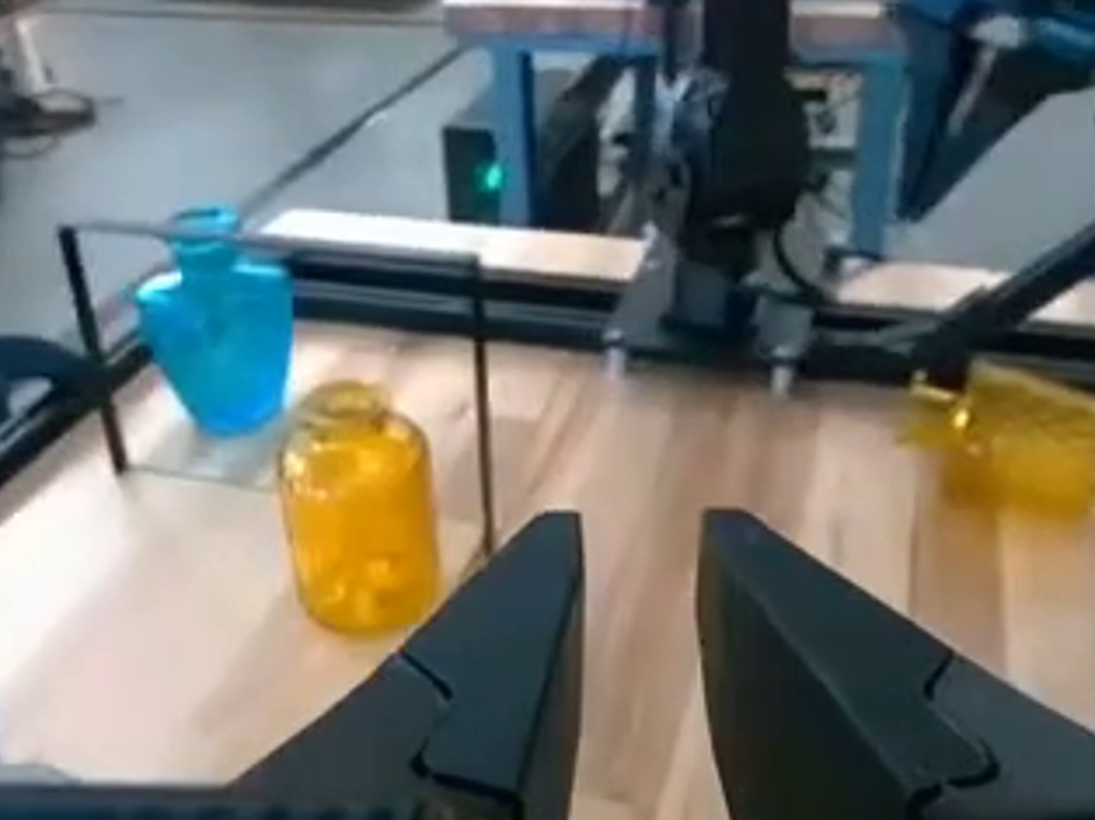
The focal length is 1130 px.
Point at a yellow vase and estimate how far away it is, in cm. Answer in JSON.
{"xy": [353, 458], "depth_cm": 43.8}
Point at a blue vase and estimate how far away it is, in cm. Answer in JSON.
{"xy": [214, 305], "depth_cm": 64.1}
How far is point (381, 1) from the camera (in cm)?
556.8
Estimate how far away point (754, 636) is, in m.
0.08
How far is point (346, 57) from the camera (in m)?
4.80
